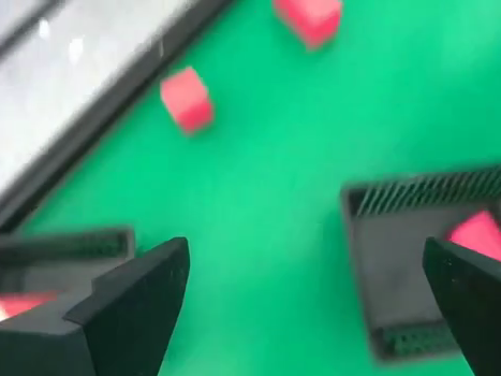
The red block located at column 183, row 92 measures 0.04 m across.
